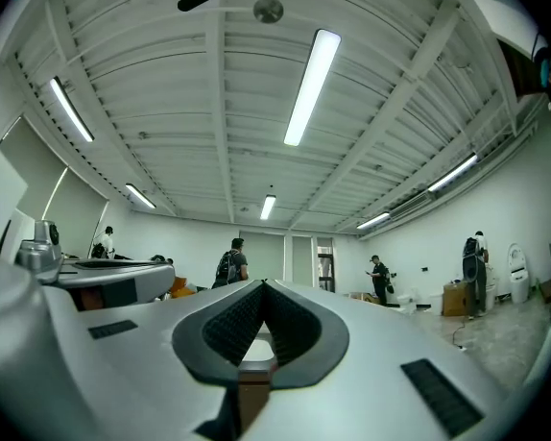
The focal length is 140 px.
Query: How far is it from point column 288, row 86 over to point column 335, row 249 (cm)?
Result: 512
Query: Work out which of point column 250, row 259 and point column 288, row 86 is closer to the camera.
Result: point column 288, row 86
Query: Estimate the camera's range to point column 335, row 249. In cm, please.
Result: 516
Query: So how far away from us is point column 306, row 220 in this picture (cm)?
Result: 470
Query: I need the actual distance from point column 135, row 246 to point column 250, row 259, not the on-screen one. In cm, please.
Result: 391
